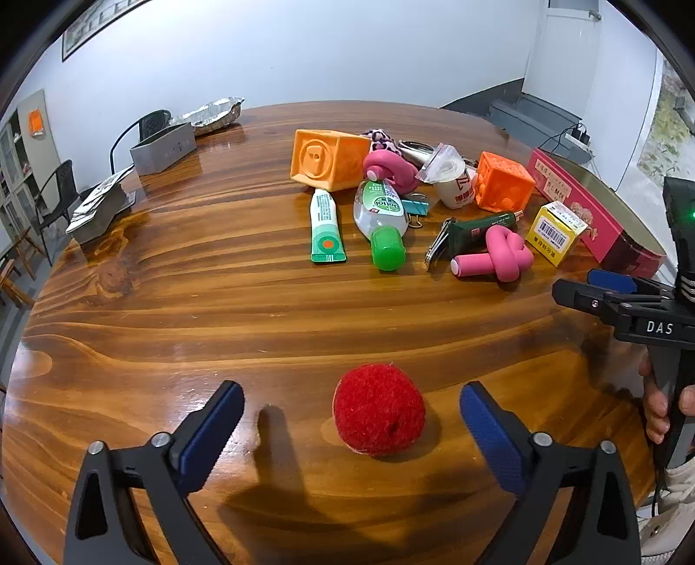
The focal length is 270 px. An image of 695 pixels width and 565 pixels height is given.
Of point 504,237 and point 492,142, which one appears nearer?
point 504,237

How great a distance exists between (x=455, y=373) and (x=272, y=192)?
23.6cm

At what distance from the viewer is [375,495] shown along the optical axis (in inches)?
3.92

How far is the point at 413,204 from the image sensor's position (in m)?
0.222

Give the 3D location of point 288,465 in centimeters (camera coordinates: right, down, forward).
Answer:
(-3.0, 7.4, 10.7)

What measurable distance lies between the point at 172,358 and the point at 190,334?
0.020 meters

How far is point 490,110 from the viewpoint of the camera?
1.443 m

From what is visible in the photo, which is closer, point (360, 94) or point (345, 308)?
point (345, 308)

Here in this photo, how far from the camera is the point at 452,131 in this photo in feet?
1.492

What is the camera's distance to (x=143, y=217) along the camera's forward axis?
0.767ft

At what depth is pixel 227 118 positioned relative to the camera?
16.90 inches

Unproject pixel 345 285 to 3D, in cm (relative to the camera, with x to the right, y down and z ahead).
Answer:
(-0.4, -1.3, 17.5)

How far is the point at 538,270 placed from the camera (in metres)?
0.195

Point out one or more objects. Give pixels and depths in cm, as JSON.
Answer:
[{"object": "fuzzy red ball", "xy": [379, 410], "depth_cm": 9.4}, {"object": "wooden table", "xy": [174, 278], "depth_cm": 17.5}]

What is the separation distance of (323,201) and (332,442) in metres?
0.185

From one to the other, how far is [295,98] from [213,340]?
1937 mm

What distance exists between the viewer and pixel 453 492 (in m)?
0.099

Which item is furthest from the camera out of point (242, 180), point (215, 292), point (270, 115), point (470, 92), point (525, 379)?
point (470, 92)
